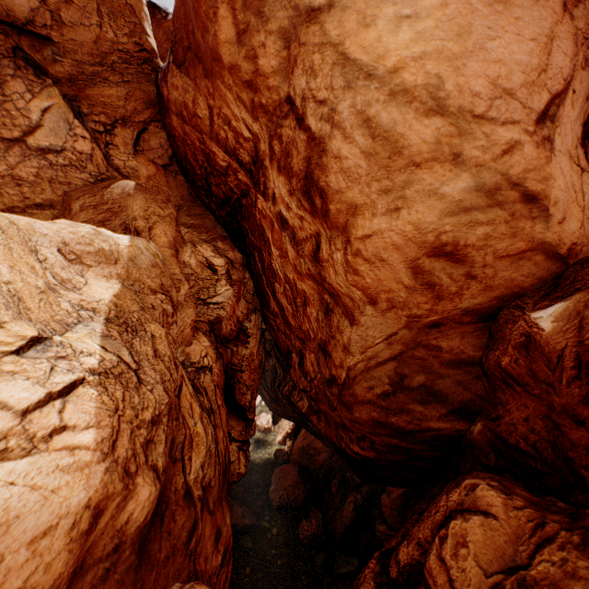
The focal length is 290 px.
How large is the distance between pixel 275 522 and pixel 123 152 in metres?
28.1

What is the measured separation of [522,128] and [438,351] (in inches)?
279

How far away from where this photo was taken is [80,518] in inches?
168

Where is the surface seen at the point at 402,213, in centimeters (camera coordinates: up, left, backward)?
(238, -319, -869)

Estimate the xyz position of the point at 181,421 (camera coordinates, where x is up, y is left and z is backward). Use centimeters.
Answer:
(-319, 284, -742)

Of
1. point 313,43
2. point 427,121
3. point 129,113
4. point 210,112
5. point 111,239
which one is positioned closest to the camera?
point 427,121

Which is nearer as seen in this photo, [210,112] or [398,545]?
[398,545]

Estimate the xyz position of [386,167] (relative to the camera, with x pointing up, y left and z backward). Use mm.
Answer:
(3639, -2660, -8469)

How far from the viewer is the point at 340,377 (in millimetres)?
11711

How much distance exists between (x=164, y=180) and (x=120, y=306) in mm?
11475

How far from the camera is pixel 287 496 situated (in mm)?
24844

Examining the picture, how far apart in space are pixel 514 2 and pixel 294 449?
3198 centimetres

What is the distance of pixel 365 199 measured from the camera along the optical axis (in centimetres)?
900

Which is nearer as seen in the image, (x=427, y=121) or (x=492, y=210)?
(x=427, y=121)

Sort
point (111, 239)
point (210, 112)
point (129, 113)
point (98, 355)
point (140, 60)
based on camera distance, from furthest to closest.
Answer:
point (140, 60)
point (129, 113)
point (210, 112)
point (111, 239)
point (98, 355)

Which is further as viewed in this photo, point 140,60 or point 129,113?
point 140,60

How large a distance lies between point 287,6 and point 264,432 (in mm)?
37101

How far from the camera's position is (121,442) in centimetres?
512

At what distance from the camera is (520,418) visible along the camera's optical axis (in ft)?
30.3

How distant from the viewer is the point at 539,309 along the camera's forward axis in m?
8.52

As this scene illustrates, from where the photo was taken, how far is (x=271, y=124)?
1089cm

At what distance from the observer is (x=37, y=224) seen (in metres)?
7.27

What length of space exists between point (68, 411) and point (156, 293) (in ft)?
17.5
